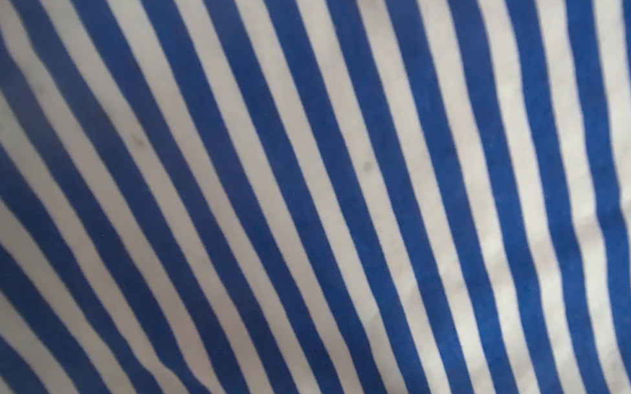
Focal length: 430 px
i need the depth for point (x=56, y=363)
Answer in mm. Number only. 104
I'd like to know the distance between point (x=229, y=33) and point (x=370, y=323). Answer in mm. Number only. 63
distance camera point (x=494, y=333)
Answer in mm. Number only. 95
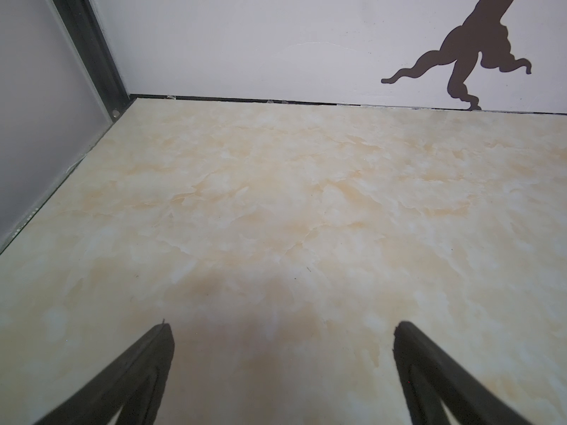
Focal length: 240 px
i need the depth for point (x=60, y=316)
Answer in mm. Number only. 166
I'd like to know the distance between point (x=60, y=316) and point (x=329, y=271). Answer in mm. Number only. 200
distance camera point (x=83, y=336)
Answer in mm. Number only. 160
